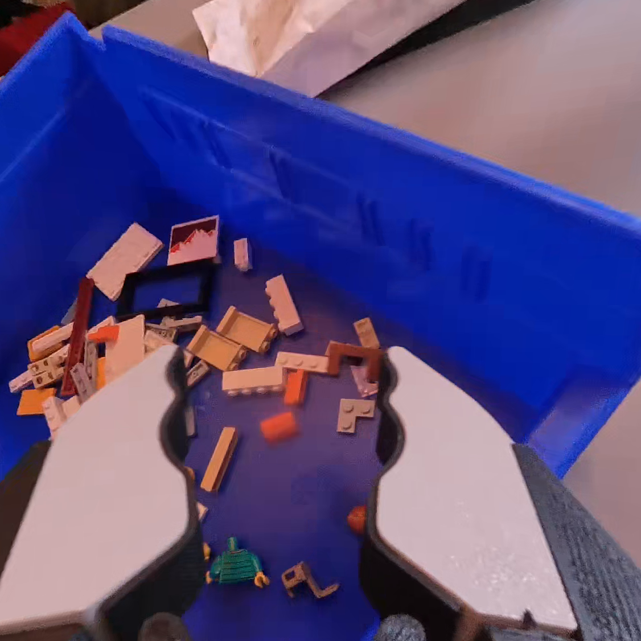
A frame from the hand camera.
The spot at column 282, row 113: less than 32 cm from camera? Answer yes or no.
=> yes
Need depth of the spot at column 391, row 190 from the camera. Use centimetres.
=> Looking through the camera, the spot at column 391, row 190 is about 16 cm away.
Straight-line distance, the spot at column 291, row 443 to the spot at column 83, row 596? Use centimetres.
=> The Euclidean distance from the spot at column 291, row 443 to the spot at column 83, row 596 measures 16 cm.
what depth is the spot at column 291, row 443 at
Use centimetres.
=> From the viewpoint of this photo, the spot at column 291, row 443 is 21 cm away.
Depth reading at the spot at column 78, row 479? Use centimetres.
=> The camera sees the spot at column 78, row 479 at a depth of 8 cm.
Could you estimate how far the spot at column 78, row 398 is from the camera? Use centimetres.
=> The z-distance from the camera to the spot at column 78, row 398 is 25 cm.
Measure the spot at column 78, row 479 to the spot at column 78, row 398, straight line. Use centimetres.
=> The Euclidean distance from the spot at column 78, row 479 to the spot at column 78, row 398 measures 20 cm.
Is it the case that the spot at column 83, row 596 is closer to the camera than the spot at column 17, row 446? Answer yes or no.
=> yes
